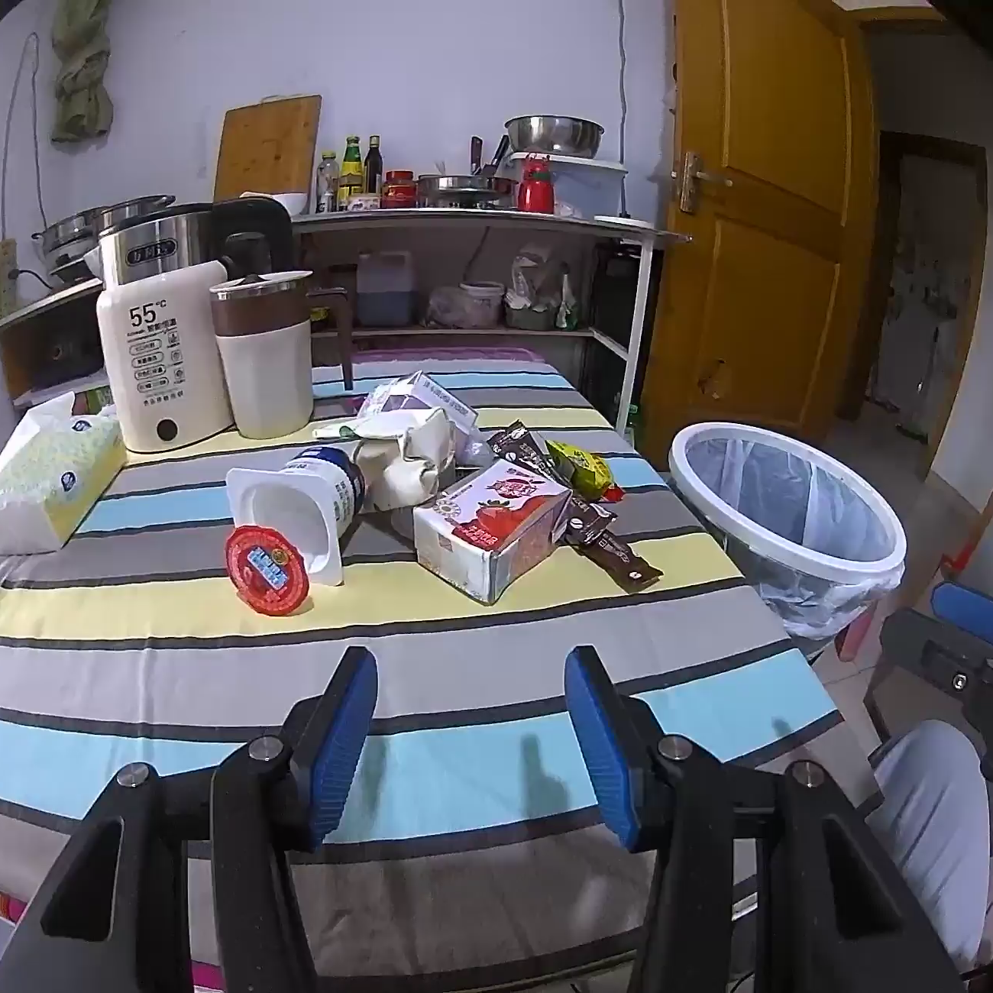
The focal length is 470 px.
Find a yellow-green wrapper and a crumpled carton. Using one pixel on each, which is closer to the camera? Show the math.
Yellow-green wrapper: at (580, 467), depth ~ 28.7 cm
Crumpled carton: at (404, 451), depth ~ 21.3 cm
Comparison: 21.3 < 28.7
Answer: crumpled carton
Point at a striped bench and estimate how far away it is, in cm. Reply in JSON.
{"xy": [98, 688], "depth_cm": 16.4}
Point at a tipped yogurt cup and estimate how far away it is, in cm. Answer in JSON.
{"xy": [297, 509], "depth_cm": 22.0}
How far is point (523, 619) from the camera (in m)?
0.222
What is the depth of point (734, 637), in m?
0.213
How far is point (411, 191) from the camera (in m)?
1.033
